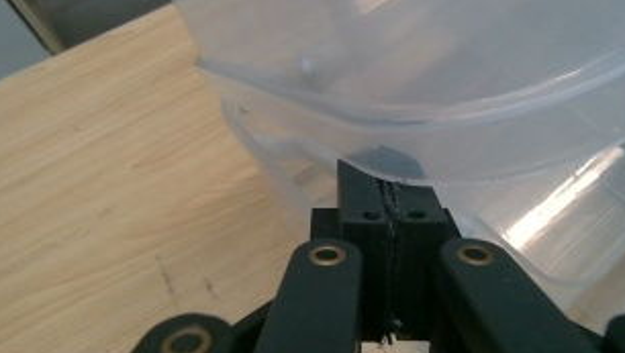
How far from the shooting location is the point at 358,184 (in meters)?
0.103

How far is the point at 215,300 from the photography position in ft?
0.862

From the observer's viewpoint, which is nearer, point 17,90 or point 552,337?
point 552,337

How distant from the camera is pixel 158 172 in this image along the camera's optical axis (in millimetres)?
324

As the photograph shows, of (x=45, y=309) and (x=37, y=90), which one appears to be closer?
(x=45, y=309)

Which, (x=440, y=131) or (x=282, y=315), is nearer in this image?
(x=282, y=315)

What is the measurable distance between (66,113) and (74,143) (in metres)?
0.040

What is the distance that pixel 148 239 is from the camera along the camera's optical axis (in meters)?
0.293

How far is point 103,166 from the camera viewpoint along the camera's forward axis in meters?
0.335

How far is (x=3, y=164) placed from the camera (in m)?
0.350

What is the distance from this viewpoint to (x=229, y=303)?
0.854 ft

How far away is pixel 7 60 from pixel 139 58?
3.733 ft

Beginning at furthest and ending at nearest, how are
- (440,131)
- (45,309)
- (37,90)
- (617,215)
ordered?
1. (37,90)
2. (45,309)
3. (617,215)
4. (440,131)

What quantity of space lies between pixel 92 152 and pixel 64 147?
26mm

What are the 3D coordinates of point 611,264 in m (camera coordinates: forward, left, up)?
(0.239, -0.165, -0.048)

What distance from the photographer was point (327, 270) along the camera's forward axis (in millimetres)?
71

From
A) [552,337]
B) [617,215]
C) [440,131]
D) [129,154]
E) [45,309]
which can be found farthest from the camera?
[129,154]

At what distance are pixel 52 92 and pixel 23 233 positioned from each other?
142mm

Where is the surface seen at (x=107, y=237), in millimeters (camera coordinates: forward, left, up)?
(298, 135, -40)

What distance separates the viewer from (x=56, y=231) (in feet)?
1.006

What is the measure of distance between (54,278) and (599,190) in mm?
345

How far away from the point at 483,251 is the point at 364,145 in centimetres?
4.7

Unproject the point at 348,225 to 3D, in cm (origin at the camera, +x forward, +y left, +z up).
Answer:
(8.4, -0.7, -0.9)
